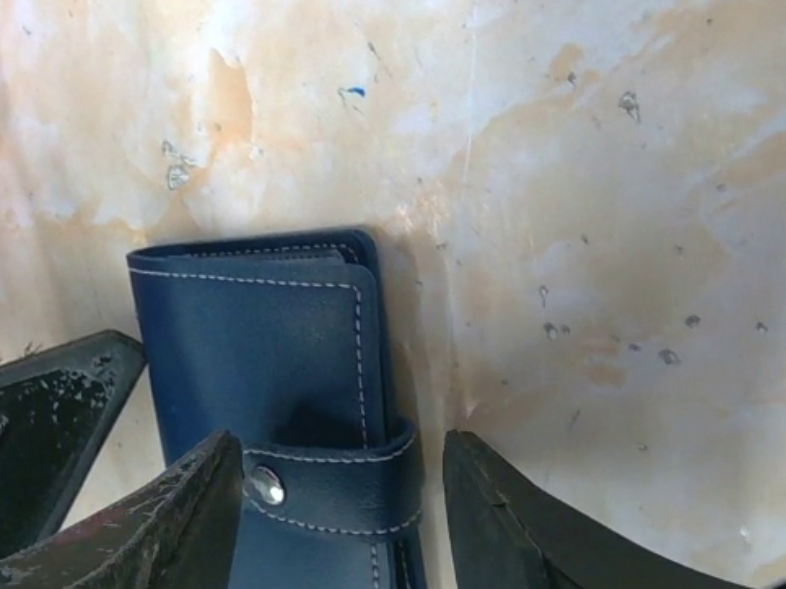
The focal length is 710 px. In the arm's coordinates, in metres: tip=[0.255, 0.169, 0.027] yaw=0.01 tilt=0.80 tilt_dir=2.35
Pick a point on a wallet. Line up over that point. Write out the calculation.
Wallet: pixel (261, 308)
Spot straight below the gripper: (346, 443)
Offset right in the picture ≈ -0.023 m
Offset up in the picture ≈ 0.026 m
Picture right, in the arm's axes = (cos(yaw), sin(yaw)) = (cos(0.01), sin(0.01)) = (1.000, 0.010)
Picture up, in the arm's axes = (-sin(yaw), cos(yaw)) = (-0.010, 1.000)
Move = offset right · picture right + offset up · picture up = -0.023 · (1.000, 0.010) + 0.026 · (-0.010, 1.000) = (-0.023, 0.026) m
New position = tip + move = (0.255, 0.169) + (-0.023, 0.026) = (0.232, 0.195) m
Distance to move = √((-0.023)² + 0.026²) = 0.035 m
Lined up before the move (within 0.02 m)? 0.035 ≥ 0.02, so no
